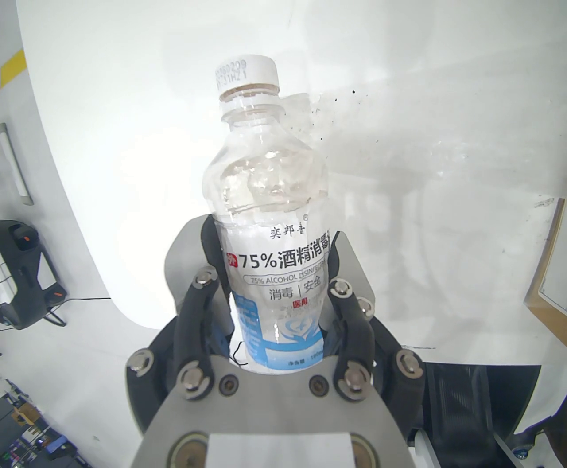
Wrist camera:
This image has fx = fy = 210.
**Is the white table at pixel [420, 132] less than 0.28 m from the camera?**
yep

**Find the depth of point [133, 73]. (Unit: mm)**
Somewhere near 158 mm.

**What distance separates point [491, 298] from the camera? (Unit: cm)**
Roughly 15.3 cm from the viewpoint.

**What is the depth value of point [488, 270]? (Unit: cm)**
Maybe 14.7 cm.

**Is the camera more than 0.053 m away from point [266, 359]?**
yep

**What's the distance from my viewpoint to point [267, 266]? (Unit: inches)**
About 4.0 in from the camera.

